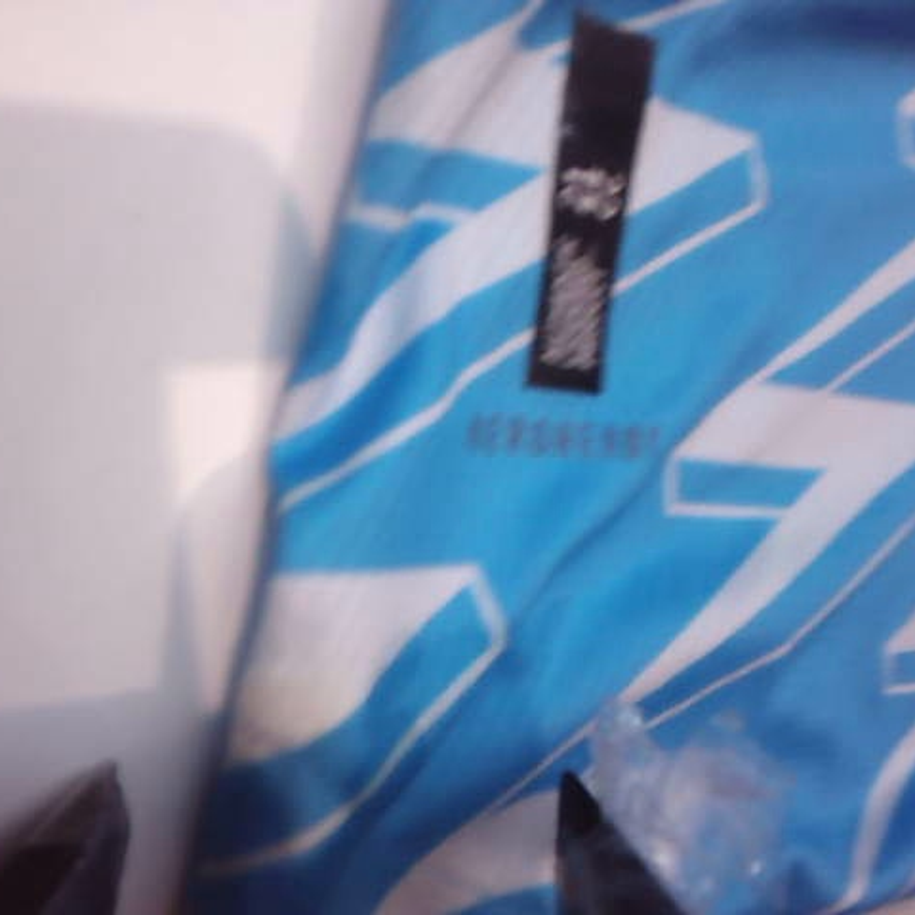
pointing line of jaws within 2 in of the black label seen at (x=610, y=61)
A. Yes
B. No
B
